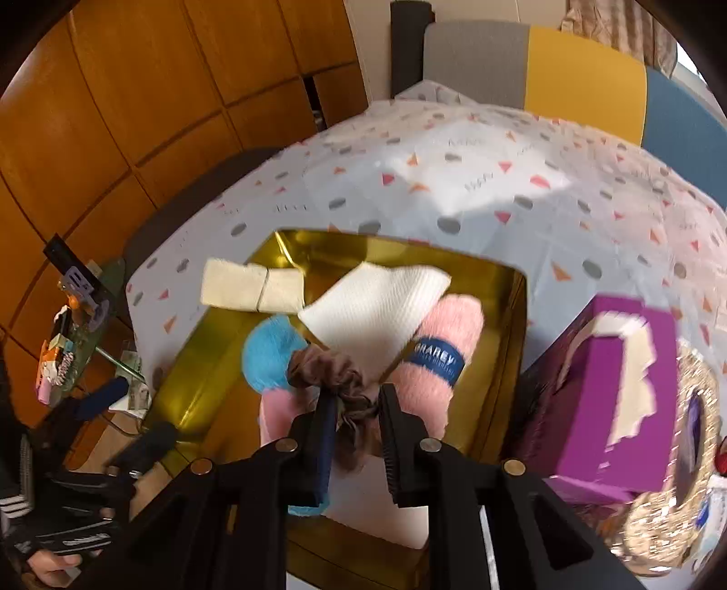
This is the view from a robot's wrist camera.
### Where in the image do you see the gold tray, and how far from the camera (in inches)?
(200,358), 10.0 inches

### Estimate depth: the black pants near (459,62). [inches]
no black pants in this image

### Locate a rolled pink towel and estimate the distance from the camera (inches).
(447,345), 7.7 inches

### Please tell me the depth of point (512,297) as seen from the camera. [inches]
around 8.8 inches

